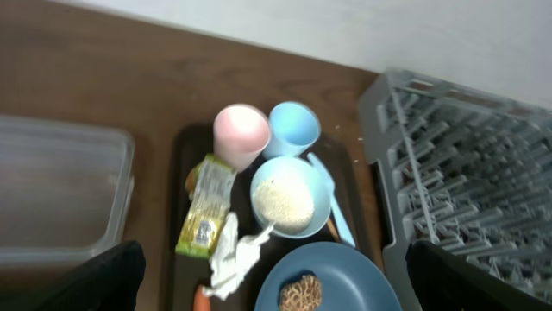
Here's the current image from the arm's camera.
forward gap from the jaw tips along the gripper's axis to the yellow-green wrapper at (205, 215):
8 inches
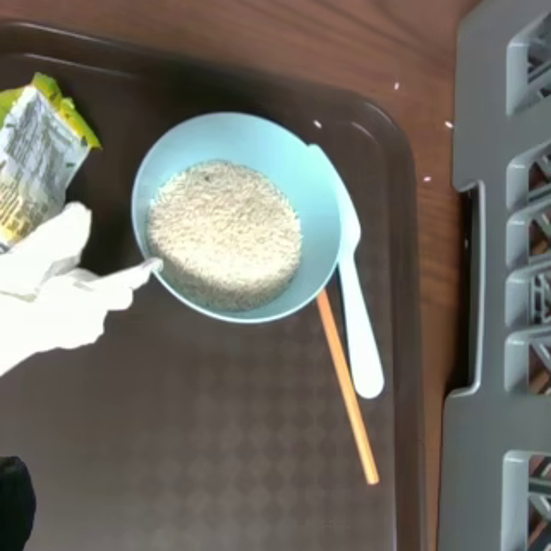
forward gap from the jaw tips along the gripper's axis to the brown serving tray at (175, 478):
6 inches
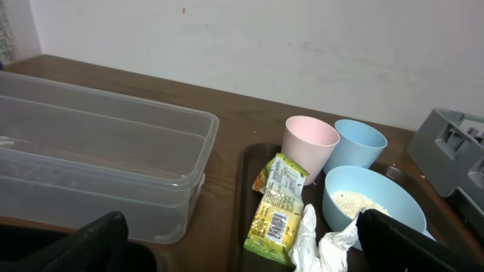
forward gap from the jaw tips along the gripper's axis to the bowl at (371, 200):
8 inches
